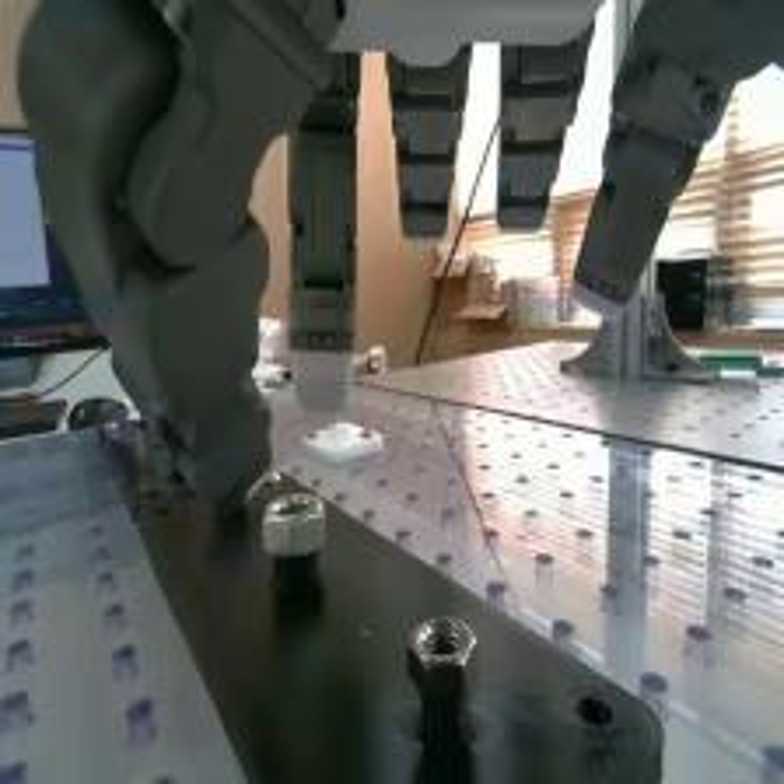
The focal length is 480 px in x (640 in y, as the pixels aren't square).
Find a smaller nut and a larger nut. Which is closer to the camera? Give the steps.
Smaller nut: pixel (295, 526), depth ≈ 14.0 cm
Larger nut: pixel (442, 652), depth ≈ 9.7 cm
Compare the depths: 9.7 < 14.0
Closer to the camera: larger nut
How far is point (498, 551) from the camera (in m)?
0.17
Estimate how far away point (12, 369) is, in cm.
100.3
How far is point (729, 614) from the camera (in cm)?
13.4
